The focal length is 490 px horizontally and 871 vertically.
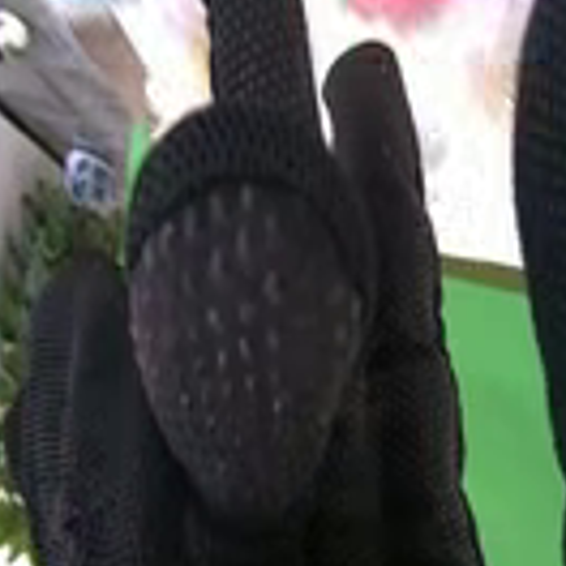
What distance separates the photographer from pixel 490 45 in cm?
17.7

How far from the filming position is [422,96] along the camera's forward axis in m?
0.210

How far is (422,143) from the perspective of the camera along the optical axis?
0.235 m

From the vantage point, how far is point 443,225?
291 mm

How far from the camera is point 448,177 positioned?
0.248 metres
